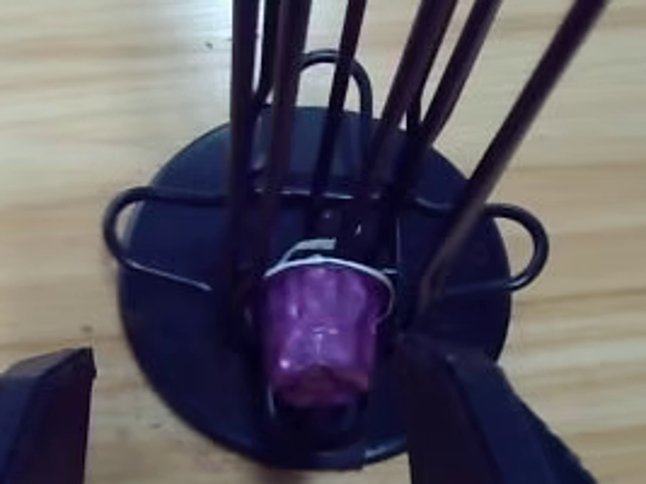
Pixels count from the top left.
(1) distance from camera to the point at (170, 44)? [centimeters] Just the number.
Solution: 24.9
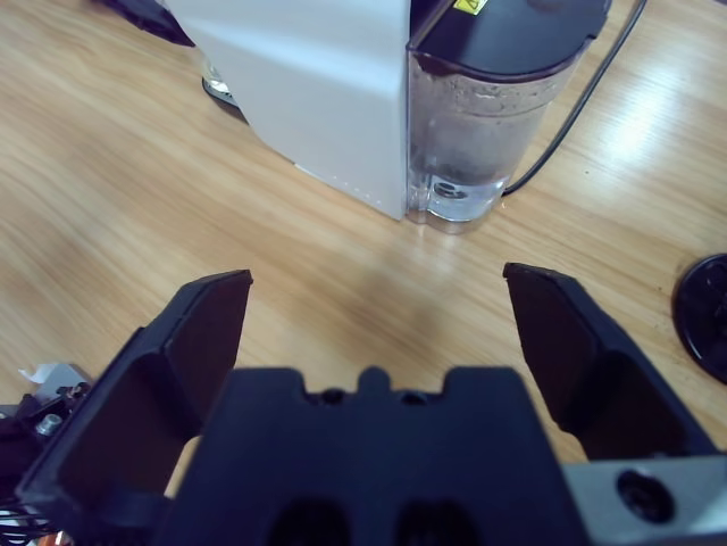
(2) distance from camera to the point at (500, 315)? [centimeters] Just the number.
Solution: 28.6
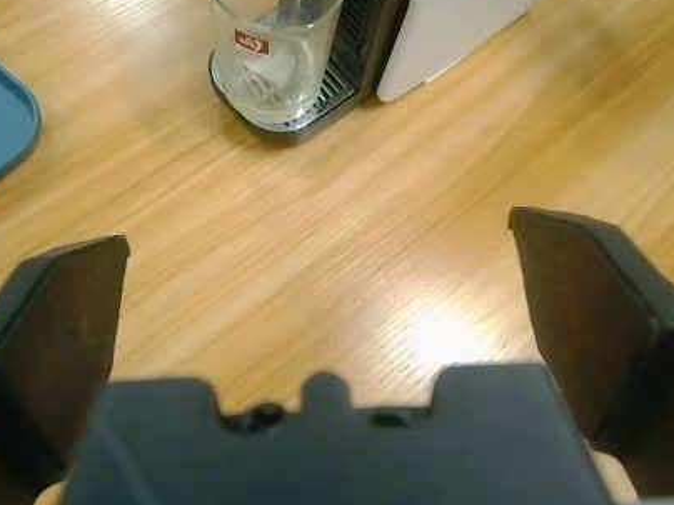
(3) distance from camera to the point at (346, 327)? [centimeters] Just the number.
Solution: 30.9
